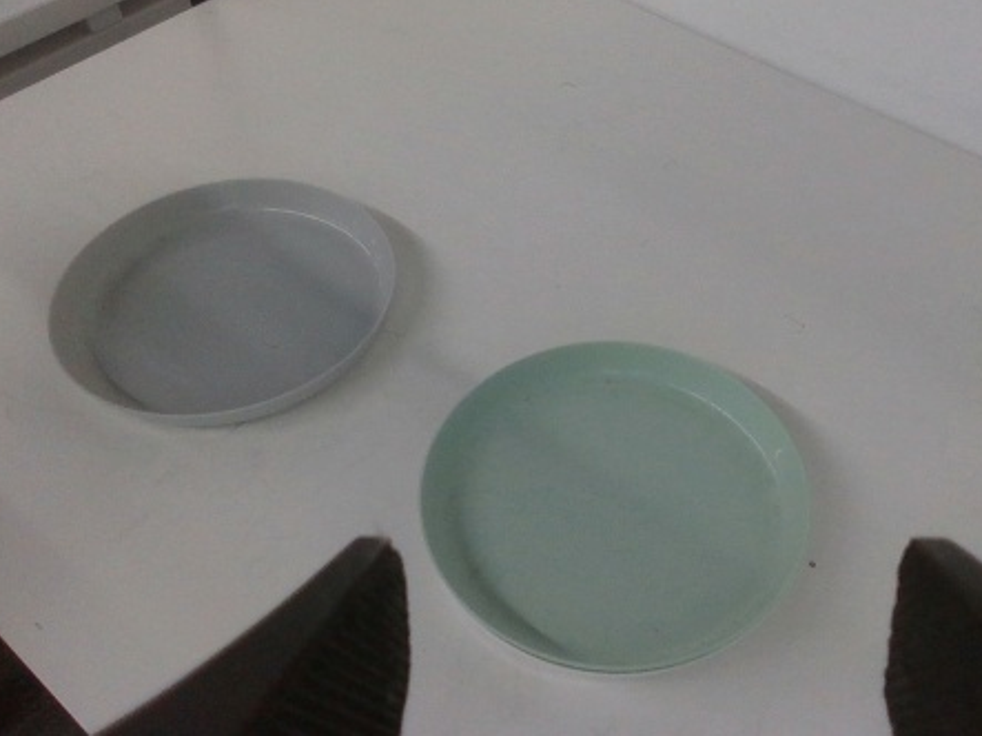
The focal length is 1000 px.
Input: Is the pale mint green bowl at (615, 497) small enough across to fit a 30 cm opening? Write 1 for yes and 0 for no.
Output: 1
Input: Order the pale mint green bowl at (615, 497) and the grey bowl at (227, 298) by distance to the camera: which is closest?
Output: I'd say the pale mint green bowl.
